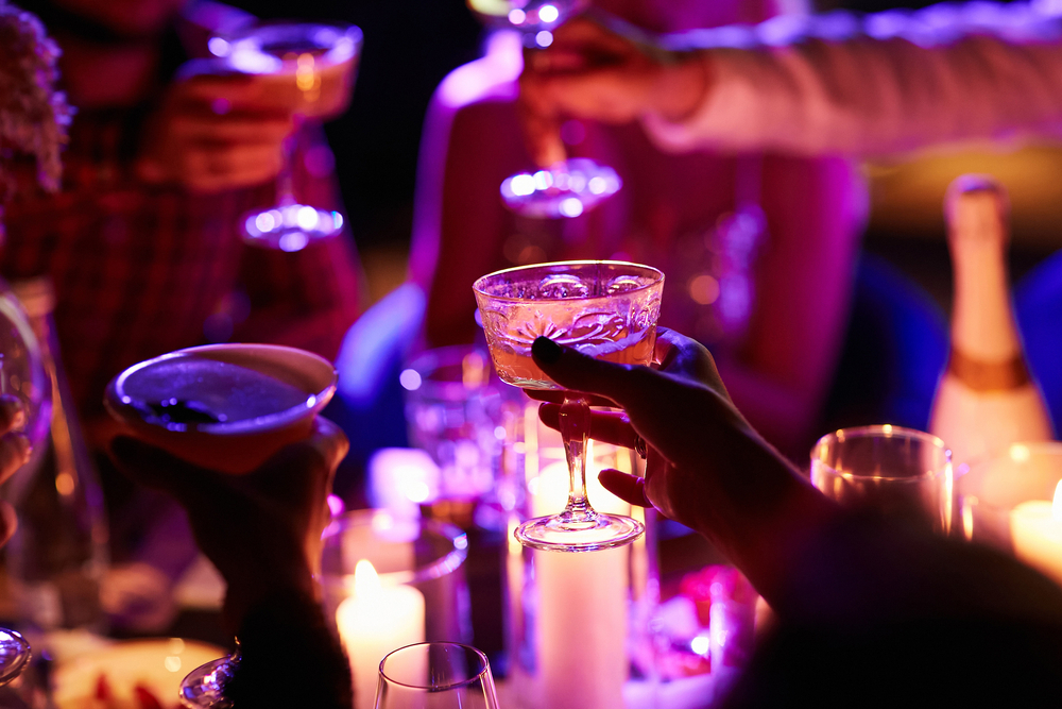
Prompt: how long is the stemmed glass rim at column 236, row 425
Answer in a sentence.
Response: That's around 0.106 m.

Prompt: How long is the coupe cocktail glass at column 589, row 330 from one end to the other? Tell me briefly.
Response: Probably 0.136 m.

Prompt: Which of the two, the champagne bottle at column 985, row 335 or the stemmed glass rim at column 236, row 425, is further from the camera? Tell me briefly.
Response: the champagne bottle

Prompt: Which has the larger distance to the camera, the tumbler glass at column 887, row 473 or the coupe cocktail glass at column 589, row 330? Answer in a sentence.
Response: The tumbler glass, it's more distant.

